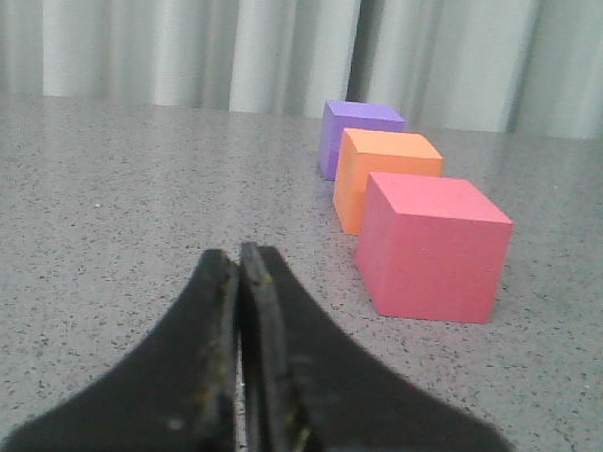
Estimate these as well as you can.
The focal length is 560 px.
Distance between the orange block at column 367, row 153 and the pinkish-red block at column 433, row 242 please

9.9cm

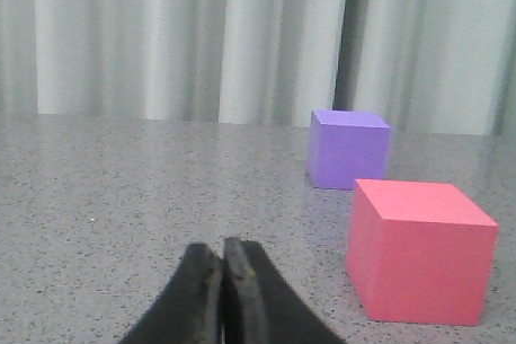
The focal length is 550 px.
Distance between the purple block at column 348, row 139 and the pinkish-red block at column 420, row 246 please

20.5cm

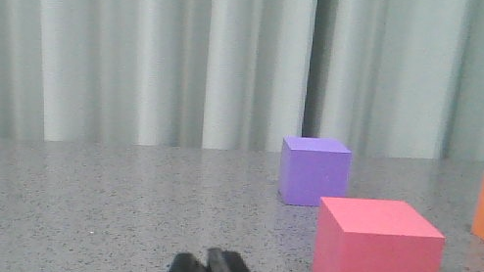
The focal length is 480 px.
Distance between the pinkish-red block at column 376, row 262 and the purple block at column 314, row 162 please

20.6cm

